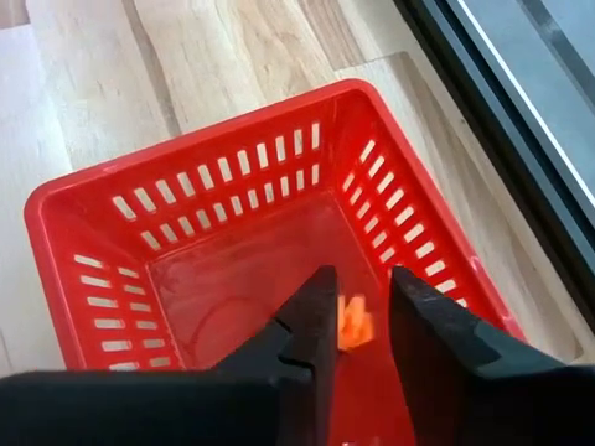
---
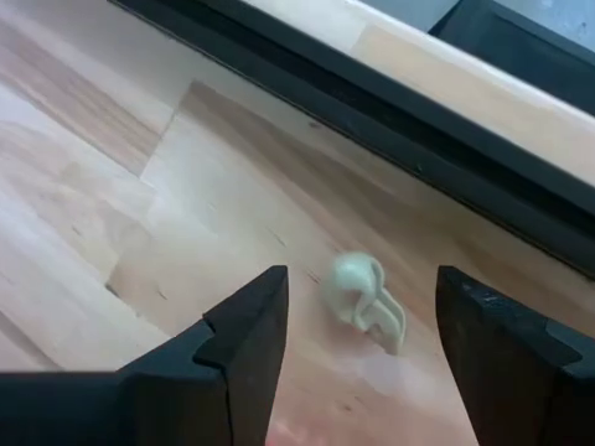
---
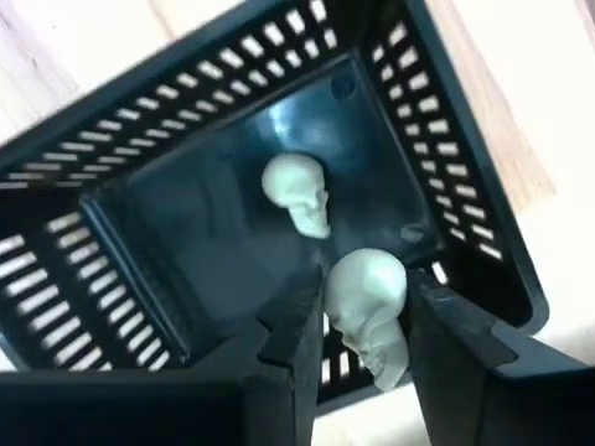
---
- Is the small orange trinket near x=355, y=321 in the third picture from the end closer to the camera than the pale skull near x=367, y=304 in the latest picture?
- No
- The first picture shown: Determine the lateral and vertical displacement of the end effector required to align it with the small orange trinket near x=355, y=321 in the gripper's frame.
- 0.2 cm to the left, 3.9 cm down
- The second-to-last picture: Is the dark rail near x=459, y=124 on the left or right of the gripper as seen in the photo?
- Right
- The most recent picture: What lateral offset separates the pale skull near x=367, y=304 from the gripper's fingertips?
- 0.2 cm to the left
